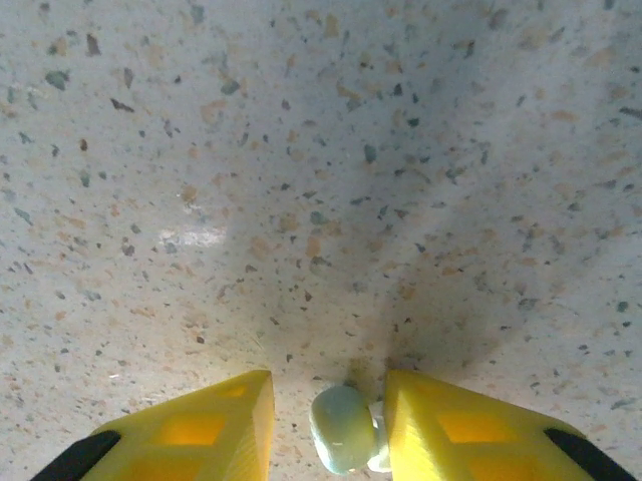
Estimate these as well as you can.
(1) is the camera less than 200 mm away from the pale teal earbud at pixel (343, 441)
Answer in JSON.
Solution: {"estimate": true}
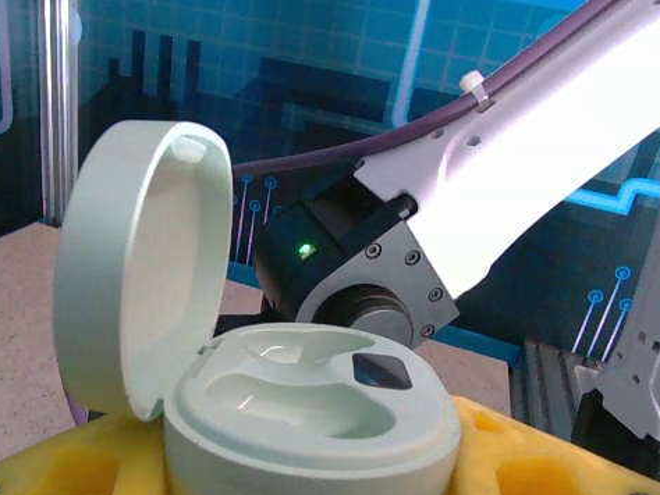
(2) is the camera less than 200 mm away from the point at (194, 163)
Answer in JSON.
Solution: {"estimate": true}
